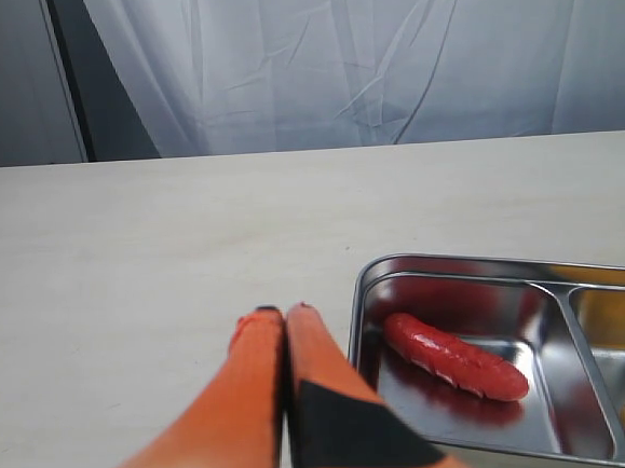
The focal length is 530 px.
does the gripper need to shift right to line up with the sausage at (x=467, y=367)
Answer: Yep.
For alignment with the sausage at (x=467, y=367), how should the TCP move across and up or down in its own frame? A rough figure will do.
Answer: Right by 0.12 m, then down by 0.14 m.
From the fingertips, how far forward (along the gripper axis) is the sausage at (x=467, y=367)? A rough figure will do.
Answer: ~0.18 m.
